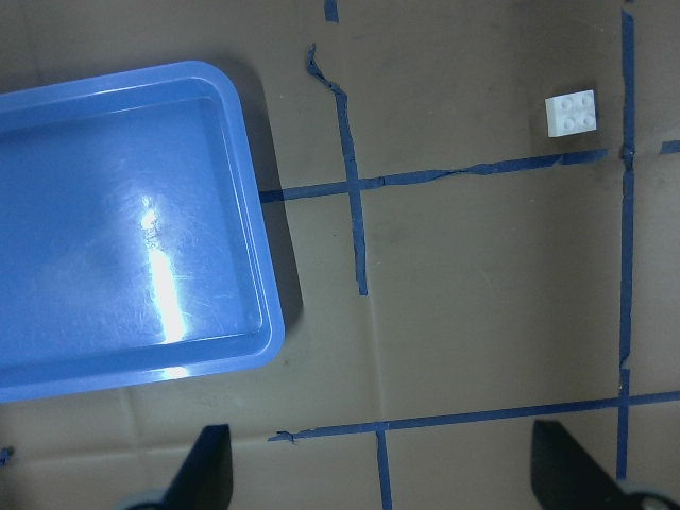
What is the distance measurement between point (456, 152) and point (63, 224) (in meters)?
0.356

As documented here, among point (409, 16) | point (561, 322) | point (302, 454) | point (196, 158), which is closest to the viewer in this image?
point (409, 16)

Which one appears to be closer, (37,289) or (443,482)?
(37,289)

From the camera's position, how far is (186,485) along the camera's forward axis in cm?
11.3

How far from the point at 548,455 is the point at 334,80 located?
13.70 inches

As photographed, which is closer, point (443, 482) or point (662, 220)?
point (662, 220)

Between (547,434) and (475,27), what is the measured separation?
356 mm

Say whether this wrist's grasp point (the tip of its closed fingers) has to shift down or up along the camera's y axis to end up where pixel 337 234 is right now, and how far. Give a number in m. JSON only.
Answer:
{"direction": "up", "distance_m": 0.076}

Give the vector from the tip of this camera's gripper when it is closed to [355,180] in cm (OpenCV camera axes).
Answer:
(0.0, -12.3, 27.1)

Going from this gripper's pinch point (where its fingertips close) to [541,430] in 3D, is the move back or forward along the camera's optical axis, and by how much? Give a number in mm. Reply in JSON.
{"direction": "back", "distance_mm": 21}

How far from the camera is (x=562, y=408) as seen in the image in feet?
1.572

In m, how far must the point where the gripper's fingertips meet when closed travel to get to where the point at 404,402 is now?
0.336

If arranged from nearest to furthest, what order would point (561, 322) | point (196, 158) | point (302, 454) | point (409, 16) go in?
1. point (409, 16)
2. point (196, 158)
3. point (561, 322)
4. point (302, 454)

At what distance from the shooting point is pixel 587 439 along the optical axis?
48.7 cm

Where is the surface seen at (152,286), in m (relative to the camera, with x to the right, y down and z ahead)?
(-0.176, 0.029, 0.458)

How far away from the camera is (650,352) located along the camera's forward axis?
0.463m

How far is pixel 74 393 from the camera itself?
48.9 centimetres

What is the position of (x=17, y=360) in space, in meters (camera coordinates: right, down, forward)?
(-0.317, 0.103, 0.480)

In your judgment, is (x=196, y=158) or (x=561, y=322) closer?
(x=196, y=158)

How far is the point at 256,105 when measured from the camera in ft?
1.371

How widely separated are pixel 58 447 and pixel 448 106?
50.6 centimetres

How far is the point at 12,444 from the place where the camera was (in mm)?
504

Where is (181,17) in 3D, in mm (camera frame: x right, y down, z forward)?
(-132, -194, 403)

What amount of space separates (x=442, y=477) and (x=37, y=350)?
419mm

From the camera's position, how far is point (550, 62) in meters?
0.404

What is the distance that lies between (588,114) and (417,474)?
37.1 centimetres

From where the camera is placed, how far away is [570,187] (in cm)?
42.8
